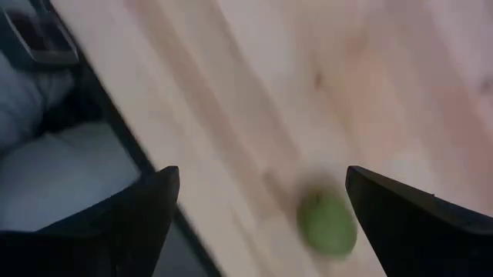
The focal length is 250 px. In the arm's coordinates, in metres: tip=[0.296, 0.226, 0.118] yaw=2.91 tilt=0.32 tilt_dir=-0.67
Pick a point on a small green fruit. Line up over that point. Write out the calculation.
Small green fruit: at (327, 224)
Going straight down, the gripper lands at: (297, 129)
Offset right in the image ≈ 0.031 m
Offset up in the image ≈ -0.069 m
Image right, in the arm's axes = (cos(yaw), sin(yaw)) = (cos(2.91), sin(2.91)) = (-0.973, 0.230)
Image up, in the arm's axes = (-sin(yaw), cos(yaw)) = (-0.230, -0.973)
Move = offset right * image right + offset up * image up = 0.031 * (-0.973, 0.230) + (-0.069) * (-0.230, -0.973) = (-0.014, 0.074) m
Goal = tip + move = (0.296, 0.226) + (-0.014, 0.074) = (0.282, 0.300) m
Distance to move = sqrt((-0.014)^2 + 0.074^2) = 0.075 m
Already lined up (within 0.02 m)? 0.075 >= 0.02, so no
